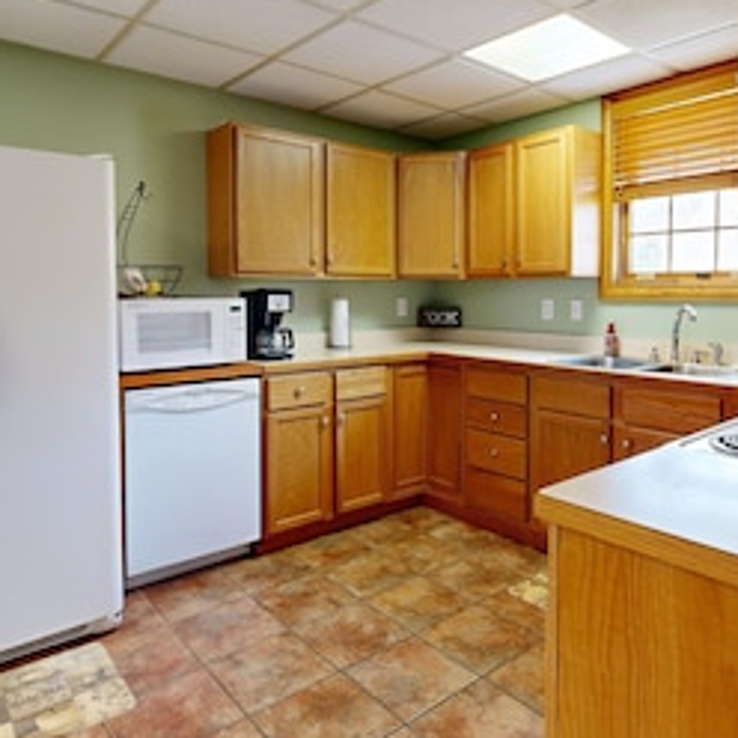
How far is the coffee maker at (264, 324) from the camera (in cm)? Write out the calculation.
Edge pixels: (267, 288), (267, 360)
Actual span ≈ 38.6 cm
Span in pixels = 360 − 288 = 72 px
Focal length ≈ 630 px
Depth = focal length × actual span ÷ span in pixels = 630 × 38.6 ÷ 72 = 337.8 cm
